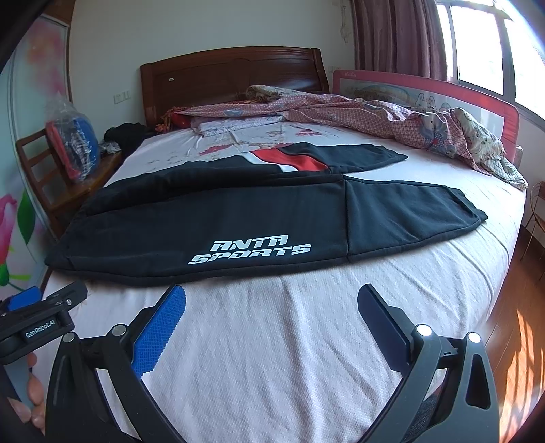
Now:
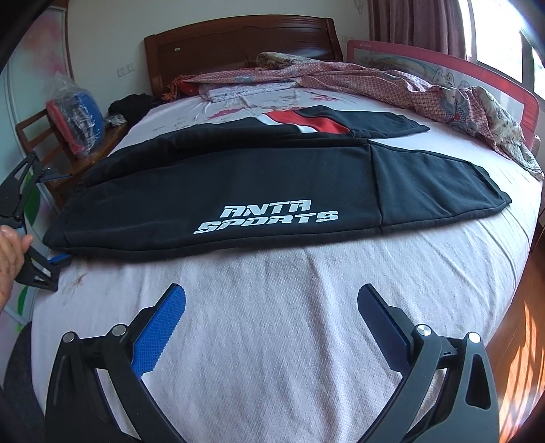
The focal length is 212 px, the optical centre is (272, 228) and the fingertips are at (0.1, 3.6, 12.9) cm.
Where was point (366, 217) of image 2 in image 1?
[335, 249]
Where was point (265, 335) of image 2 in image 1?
[248, 347]
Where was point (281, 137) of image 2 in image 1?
[265, 177]
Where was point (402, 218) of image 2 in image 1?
[368, 247]
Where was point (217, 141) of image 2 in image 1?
[207, 181]
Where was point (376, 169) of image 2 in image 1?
[348, 204]
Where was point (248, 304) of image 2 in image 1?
[234, 323]
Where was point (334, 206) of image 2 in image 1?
[308, 239]
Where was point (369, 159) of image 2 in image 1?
[343, 194]
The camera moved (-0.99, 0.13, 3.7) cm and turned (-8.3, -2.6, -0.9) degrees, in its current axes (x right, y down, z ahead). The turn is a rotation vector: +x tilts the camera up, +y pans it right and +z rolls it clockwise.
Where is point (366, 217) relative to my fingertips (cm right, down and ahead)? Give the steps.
Match in image 1: (335, 249)
Lens distortion: too large to triangulate
Depth ≈ 19.1 cm
Right of the camera ≈ 9.1 cm
Down from the camera ≈ -1.1 cm
Offset = (right, down, depth) - fingertips = (9.1, -1.1, 19.1) - (0.1, 3.6, 12.9) = (9.0, -4.7, 6.2) cm
Between the fingers? no
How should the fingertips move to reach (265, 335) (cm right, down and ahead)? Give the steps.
Match in image 1: (248, 347)
Lens distortion: too large to triangulate
Depth ≈ 13.6 cm
Right of the camera ≈ -0.5 cm
Down from the camera ≈ 7.5 cm
Offset = (right, down, depth) - fingertips = (-0.5, 7.5, 13.6) - (0.1, 3.6, 12.9) = (-0.6, 3.9, 0.7) cm
Between the fingers? no
